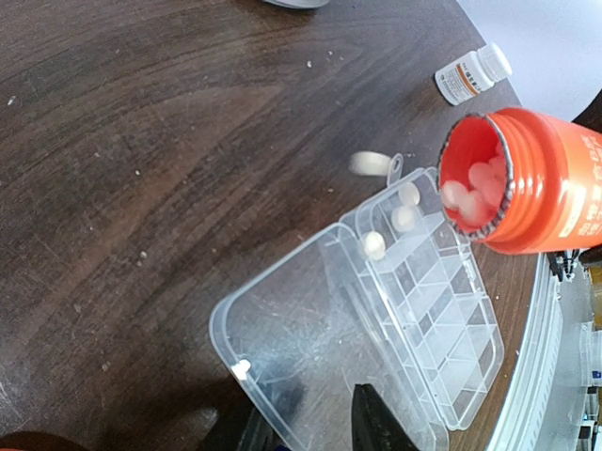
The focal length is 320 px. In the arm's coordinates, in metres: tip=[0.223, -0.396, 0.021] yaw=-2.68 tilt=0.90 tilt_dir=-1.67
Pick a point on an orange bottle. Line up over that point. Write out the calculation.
Orange bottle: pixel (548, 211)
Going straight down, the gripper lands at: (292, 392)
Error right in the picture: about 0.038 m
Error up in the picture: about 0.052 m
Picture right, in the arm's axes = (cos(yaw), sin(yaw)) = (cos(-2.68), sin(-2.68)) = (-0.895, -0.445)
Picture up, in the arm's axes = (-sin(yaw), cos(yaw)) = (0.445, -0.895)
Move = error right * picture right + error up * picture up = 0.038 * (-0.895, -0.445) + 0.052 * (0.445, -0.895) = (-0.011, -0.063) m
Target = tip + move = (0.223, -0.396) + (-0.011, -0.063) = (0.212, -0.459) m
Length of the move = sqrt((-0.011)^2 + (-0.063)^2) = 0.064 m
Already lined up (within 0.02 m)? 0.064 >= 0.02, so no
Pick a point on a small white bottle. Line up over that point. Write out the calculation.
Small white bottle: pixel (480, 69)
Going straight down, the gripper lands at: (292, 392)
Error right in the picture: about 0.127 m
Error up in the picture: about 0.198 m
Picture right, in the arm's axes = (cos(yaw), sin(yaw)) = (cos(-2.68), sin(-2.68)) = (-0.895, -0.445)
Picture up, in the arm's axes = (-sin(yaw), cos(yaw)) = (0.445, -0.895)
Move = error right * picture right + error up * picture up = 0.127 * (-0.895, -0.445) + 0.198 * (0.445, -0.895) = (-0.026, -0.234) m
Target = tip + move = (0.223, -0.396) + (-0.026, -0.234) = (0.197, -0.630) m
Length of the move = sqrt((-0.026)^2 + (-0.234)^2) = 0.235 m
Already lined up (within 0.02 m)? 0.235 >= 0.02, so no
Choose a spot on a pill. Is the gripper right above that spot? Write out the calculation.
Pill: pixel (367, 163)
Going straight down, the gripper lands at: (292, 392)
Error right in the picture: about 0.036 m
Error up in the picture: about 0.100 m
Picture right, in the arm's axes = (cos(yaw), sin(yaw)) = (cos(-2.68), sin(-2.68)) = (-0.895, -0.445)
Picture up, in the arm's axes = (-sin(yaw), cos(yaw)) = (0.445, -0.895)
Move = error right * picture right + error up * picture up = 0.036 * (-0.895, -0.445) + 0.100 * (0.445, -0.895) = (0.012, -0.106) m
Target = tip + move = (0.223, -0.396) + (0.012, -0.106) = (0.235, -0.502) m
Length of the move = sqrt(0.012^2 + (-0.106)^2) = 0.107 m
Lined up (within 0.02 m)? 0.107 >= 0.02, so no
